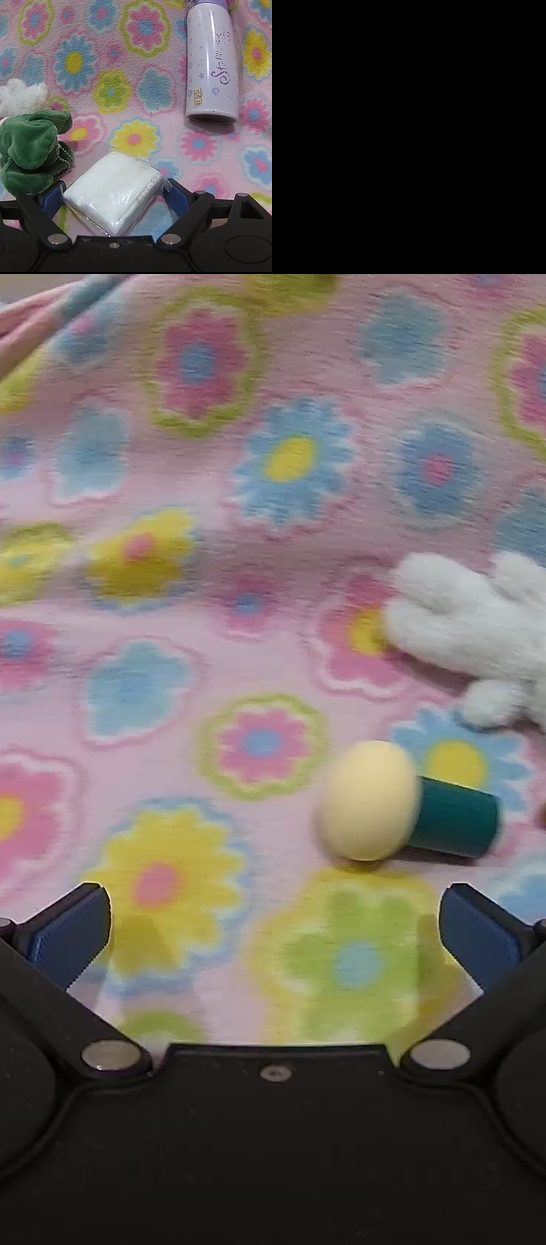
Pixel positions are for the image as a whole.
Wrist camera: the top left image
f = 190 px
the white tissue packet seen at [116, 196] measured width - 5.6 cm.
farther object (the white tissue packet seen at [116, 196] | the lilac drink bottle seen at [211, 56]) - The lilac drink bottle.
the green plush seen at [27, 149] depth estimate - 13.7 cm.
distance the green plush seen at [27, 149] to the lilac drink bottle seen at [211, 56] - 19.9 cm.
